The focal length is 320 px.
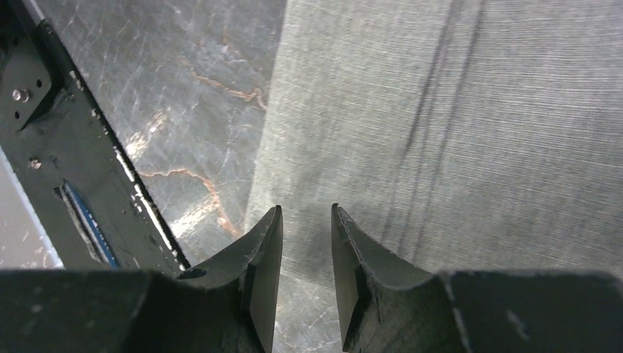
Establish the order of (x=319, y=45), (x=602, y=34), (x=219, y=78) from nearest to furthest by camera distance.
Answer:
(x=602, y=34) → (x=319, y=45) → (x=219, y=78)

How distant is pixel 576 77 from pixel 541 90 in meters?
0.012

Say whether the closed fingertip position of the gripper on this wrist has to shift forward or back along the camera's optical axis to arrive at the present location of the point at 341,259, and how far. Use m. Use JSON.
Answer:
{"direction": "back", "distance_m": 0.045}

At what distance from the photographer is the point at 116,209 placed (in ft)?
0.784

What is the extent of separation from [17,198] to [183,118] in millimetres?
203

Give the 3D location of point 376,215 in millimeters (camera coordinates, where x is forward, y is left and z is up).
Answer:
(168, -35, -20)

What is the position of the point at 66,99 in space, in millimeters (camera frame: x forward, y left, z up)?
(245, 189, 61)

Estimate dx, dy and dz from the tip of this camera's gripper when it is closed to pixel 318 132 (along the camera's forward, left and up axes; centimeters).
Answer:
(2.4, -0.6, 4.2)

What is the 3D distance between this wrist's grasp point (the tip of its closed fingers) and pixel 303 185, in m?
0.033

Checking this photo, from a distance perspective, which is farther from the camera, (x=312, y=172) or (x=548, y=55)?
(x=312, y=172)

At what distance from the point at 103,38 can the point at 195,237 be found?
155 millimetres

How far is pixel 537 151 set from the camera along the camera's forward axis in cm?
13.6

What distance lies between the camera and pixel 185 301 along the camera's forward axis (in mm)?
43

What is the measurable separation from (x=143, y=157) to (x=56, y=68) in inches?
4.19

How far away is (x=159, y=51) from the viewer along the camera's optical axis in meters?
0.207

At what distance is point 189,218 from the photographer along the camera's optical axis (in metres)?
0.214

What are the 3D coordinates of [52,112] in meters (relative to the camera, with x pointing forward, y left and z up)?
(0.251, 0.206, 0.052)

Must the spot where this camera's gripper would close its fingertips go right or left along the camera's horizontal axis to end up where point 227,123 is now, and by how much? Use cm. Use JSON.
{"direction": "left", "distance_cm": 4.9}

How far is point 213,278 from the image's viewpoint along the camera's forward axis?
6.9 cm

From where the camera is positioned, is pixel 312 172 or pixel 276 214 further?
pixel 312 172

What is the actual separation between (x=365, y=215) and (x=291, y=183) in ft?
0.149

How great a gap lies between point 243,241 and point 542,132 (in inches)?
5.17

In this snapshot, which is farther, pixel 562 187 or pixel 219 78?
pixel 219 78

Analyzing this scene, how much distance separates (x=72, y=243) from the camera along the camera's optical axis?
258mm

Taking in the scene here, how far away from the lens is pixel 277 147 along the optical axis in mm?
182

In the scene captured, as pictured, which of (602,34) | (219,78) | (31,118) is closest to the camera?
(602,34)

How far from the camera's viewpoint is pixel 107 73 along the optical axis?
0.227 meters
